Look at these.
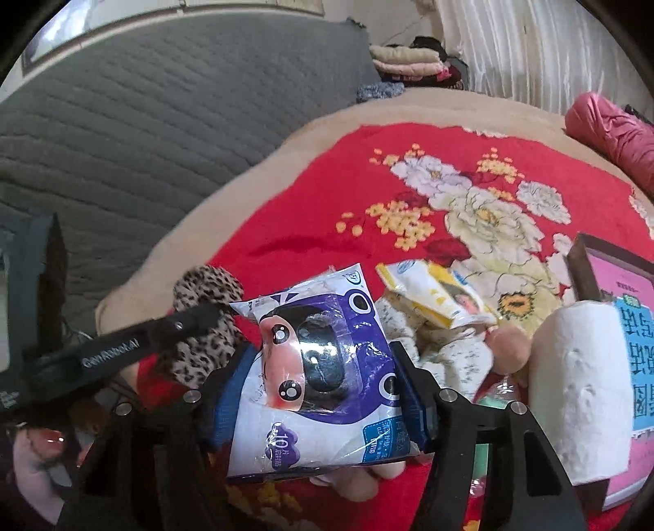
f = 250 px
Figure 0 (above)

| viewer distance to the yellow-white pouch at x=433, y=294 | 15.5 centimetres. |
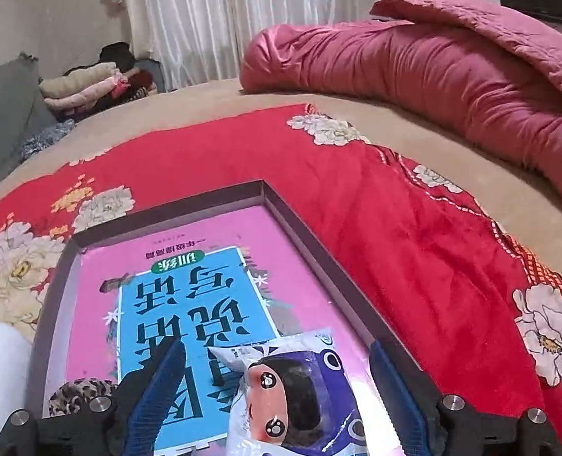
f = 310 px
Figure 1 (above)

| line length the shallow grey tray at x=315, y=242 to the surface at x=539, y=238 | 25.9 centimetres. |
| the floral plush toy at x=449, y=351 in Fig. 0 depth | 14.0 centimetres. |
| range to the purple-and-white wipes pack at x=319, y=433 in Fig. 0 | 8.1 centimetres. |
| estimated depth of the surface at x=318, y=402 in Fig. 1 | 12.9 centimetres. |
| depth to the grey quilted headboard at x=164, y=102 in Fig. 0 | 37.9 centimetres. |
